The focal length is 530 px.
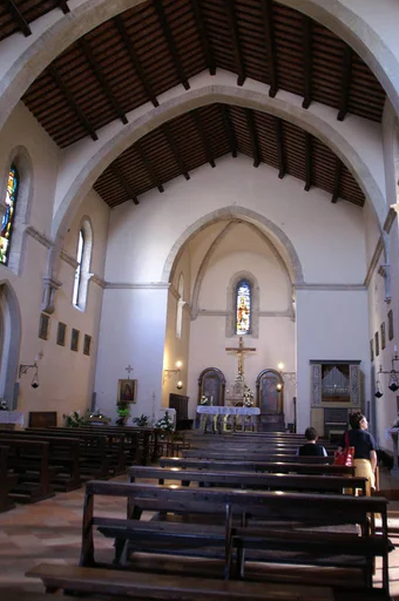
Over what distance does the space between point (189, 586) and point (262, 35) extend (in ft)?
41.4

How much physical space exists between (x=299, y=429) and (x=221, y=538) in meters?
14.3

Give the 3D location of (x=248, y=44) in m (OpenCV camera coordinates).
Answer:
(1.24, -6.51, 13.24)

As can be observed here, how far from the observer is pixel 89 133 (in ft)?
50.4

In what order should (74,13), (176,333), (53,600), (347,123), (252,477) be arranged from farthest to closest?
1. (176,333)
2. (347,123)
3. (74,13)
4. (252,477)
5. (53,600)

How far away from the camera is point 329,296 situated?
18421 millimetres

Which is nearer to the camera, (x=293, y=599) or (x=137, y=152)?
(x=293, y=599)

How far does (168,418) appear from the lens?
17951 mm

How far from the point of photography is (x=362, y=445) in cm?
611

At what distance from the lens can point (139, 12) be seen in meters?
12.0

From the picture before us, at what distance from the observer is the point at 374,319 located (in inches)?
649

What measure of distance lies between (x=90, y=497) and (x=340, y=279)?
16.0 meters

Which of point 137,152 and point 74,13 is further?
point 137,152

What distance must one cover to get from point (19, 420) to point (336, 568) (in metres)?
9.71

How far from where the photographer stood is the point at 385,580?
3319mm

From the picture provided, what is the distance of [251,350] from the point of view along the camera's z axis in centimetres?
2406

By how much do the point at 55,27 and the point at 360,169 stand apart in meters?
7.85

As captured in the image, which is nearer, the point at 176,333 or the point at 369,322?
the point at 369,322

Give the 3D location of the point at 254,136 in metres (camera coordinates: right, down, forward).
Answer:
(1.87, -5.60, 17.94)

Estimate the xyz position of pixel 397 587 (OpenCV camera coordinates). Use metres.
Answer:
(1.53, 2.21, 4.16)

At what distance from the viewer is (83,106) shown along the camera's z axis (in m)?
14.3

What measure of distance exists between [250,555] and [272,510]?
443 mm

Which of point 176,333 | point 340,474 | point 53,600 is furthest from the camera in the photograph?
point 176,333
